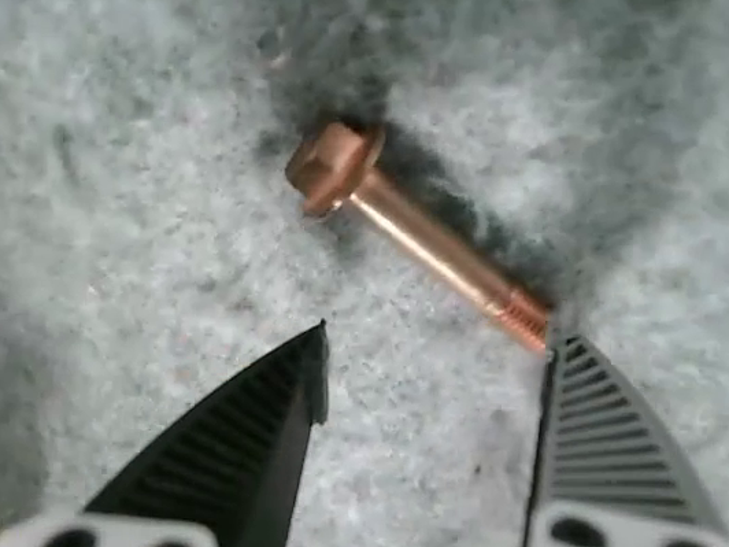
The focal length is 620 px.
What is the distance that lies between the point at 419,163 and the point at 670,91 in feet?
0.14

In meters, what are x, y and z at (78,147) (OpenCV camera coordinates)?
(-0.055, -0.024, 0.118)

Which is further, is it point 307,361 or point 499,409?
point 499,409

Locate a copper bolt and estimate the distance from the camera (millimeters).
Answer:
(410, 232), 115 millimeters

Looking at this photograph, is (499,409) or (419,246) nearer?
(419,246)

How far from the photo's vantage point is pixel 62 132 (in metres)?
0.12

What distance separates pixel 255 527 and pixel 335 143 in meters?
0.06

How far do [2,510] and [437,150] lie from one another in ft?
0.53

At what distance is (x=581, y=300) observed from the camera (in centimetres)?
12.4

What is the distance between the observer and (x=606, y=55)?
0.10 m

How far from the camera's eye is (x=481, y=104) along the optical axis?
107 millimetres

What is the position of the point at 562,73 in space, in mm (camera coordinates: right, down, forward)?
(33, -33, 103)

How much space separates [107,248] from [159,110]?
3.4cm

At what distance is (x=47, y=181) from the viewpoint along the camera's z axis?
4.81 inches

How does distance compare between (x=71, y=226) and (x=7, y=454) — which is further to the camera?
(x=7, y=454)

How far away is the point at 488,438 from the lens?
0.14 metres

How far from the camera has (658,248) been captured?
4.61 inches

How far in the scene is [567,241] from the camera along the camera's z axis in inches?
4.64
